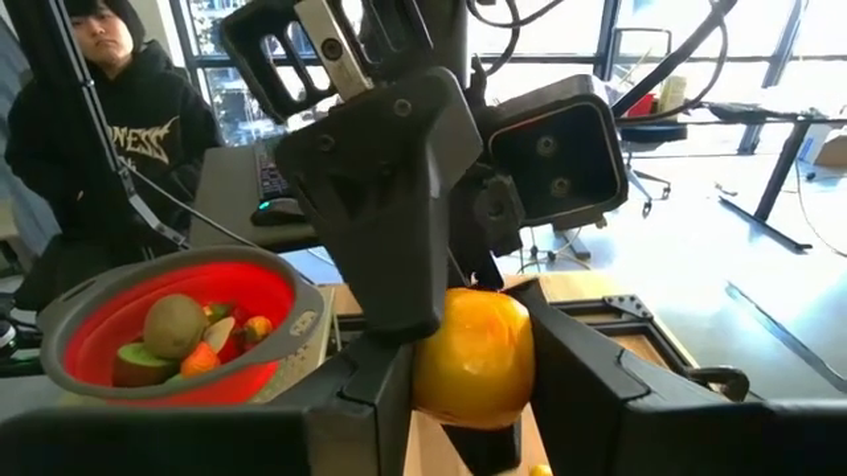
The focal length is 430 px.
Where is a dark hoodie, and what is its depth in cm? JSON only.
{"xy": [160, 117], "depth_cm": 131.3}
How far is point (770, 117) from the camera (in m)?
2.191
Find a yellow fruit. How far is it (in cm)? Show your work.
Pixel: (474, 357)
Edges: (467, 426), (482, 291)
Size in the image = √((482 − 467)² + (426 − 291)²) = 136 px
Real size ≈ 2.6 cm
Distance = focal length × real size / size in the image = 430 × 2.6 / 136 = 8.2 cm
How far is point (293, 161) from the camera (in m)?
0.124
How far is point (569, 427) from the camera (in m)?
0.074
